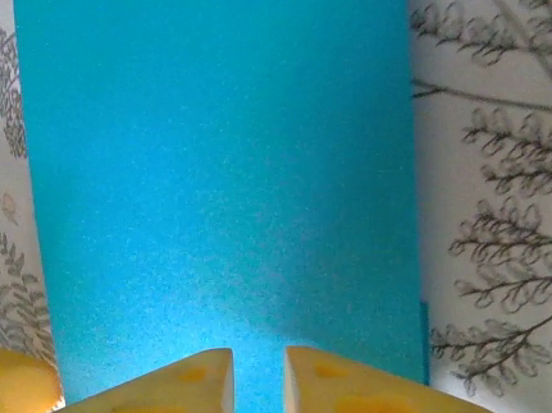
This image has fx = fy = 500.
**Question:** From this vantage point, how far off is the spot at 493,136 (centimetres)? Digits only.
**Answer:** 8.1

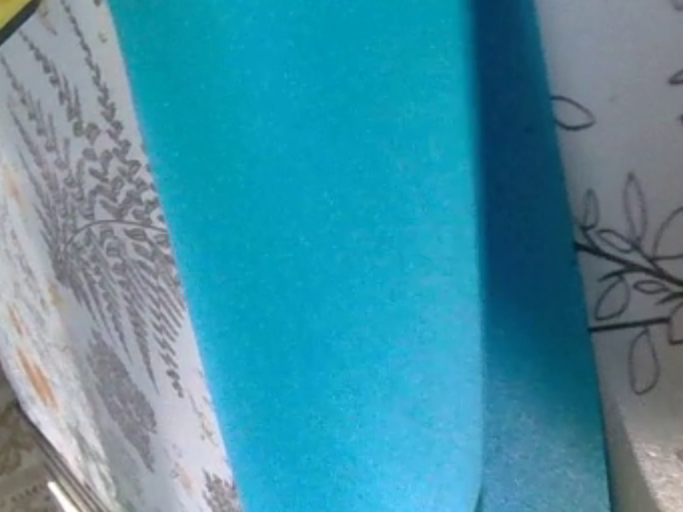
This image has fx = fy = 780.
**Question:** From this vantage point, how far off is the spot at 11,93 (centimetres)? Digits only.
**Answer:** 23.9

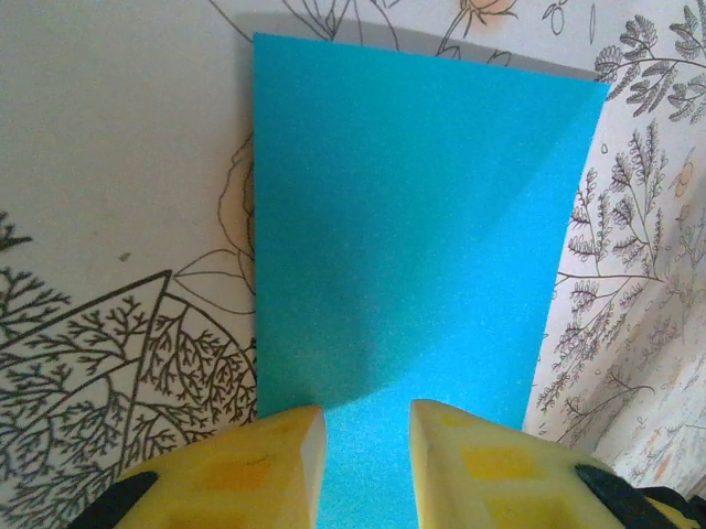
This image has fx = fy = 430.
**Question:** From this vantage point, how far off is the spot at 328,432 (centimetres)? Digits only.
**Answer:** 9.3

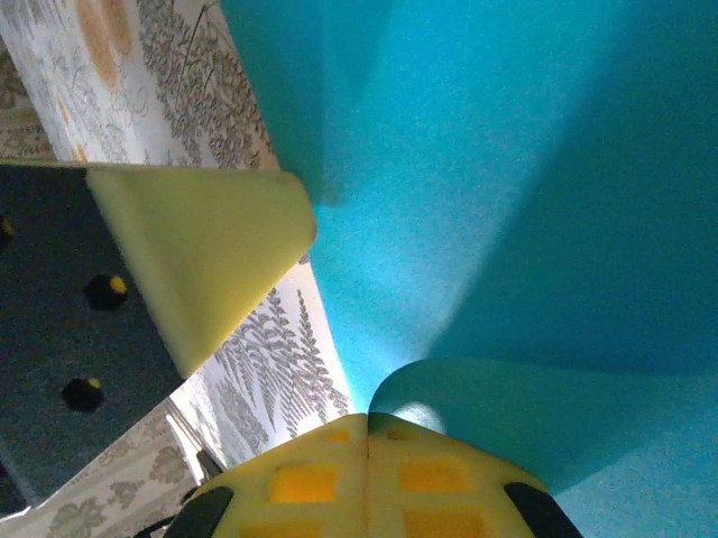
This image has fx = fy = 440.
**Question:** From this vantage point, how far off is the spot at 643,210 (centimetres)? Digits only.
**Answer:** 5.0

